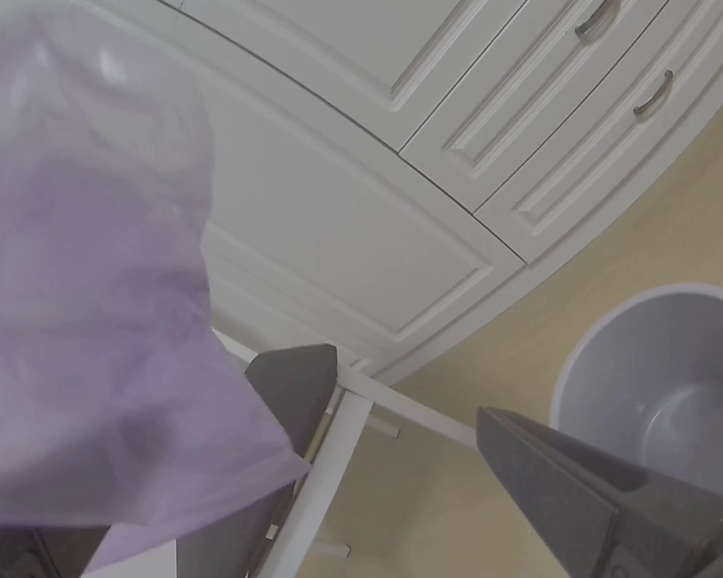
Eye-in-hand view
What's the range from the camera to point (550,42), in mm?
409 mm.
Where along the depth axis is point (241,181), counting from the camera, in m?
The camera is 0.582 m from point (241,181).
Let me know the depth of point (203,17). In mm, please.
Somewhere near 388 mm.
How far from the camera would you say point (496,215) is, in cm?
Looks like 61.2 cm.
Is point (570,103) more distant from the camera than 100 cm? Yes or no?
No.
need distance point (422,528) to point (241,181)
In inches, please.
Looks like 30.7 in.
